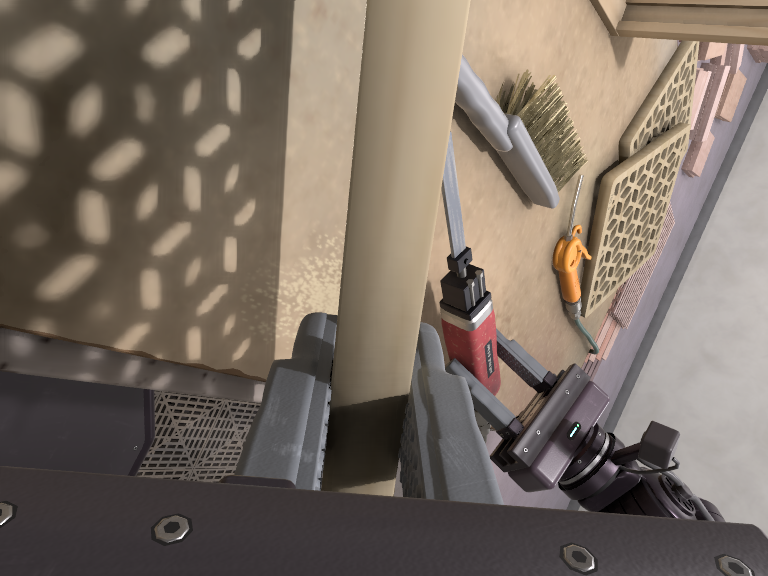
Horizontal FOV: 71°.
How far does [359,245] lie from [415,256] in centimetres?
1.2

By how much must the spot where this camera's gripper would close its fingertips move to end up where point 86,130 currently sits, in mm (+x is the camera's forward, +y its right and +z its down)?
(72, -124, -86)

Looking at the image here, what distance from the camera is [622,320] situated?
3.661 m

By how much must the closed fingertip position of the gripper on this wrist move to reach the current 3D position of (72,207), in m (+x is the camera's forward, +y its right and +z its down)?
(0.079, -0.134, -0.054)

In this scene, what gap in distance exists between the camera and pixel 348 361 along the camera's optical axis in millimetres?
121

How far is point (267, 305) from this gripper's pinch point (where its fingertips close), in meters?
0.201

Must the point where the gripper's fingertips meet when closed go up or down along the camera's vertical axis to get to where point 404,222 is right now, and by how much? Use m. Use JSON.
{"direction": "up", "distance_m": 0.031}

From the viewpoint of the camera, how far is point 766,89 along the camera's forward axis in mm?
5313

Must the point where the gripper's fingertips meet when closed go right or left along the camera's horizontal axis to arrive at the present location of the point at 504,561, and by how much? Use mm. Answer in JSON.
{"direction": "right", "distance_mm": 20}

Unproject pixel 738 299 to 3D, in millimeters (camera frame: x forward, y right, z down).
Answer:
(4986, 3269, 106)

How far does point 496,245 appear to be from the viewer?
57.0 cm

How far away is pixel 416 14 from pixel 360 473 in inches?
3.98

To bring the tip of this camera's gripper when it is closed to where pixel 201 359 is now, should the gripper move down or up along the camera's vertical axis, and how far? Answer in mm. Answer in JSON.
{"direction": "down", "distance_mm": 25}

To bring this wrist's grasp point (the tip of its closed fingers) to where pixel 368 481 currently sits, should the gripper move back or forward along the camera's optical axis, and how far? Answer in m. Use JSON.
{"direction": "back", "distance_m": 0.030}

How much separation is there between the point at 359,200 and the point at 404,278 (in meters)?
0.019

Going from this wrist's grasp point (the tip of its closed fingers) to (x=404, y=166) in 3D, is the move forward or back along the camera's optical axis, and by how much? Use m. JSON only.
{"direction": "back", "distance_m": 0.058}

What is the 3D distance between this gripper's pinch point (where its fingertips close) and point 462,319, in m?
0.293

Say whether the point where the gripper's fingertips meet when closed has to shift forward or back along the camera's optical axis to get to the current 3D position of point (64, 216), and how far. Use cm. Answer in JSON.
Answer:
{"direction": "forward", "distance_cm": 7.7}

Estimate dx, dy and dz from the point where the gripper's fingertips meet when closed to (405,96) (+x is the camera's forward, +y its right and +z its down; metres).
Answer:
(-0.063, 0.009, -0.053)

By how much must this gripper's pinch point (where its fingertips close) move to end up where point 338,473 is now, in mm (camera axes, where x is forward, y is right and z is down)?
(-31, -6, 28)
